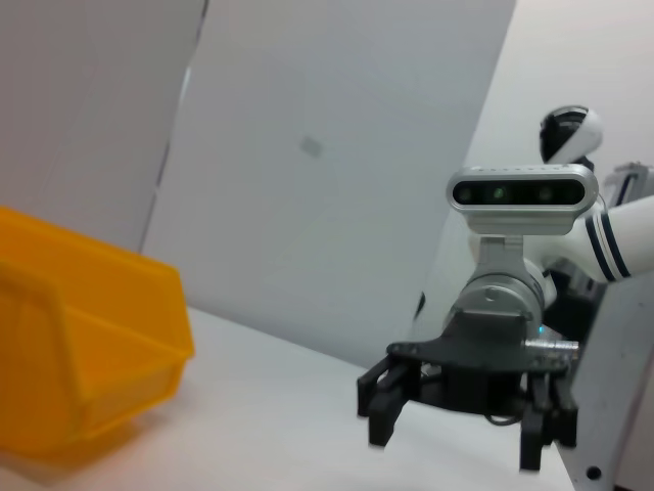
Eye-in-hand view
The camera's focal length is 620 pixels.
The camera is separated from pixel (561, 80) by 92.3 inches.
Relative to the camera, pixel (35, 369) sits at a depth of 15.0 inches.
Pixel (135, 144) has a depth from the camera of 31.5 inches.
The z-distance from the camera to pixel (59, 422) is 14.8 inches.
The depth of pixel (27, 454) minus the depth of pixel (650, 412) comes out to -61.6 inches.
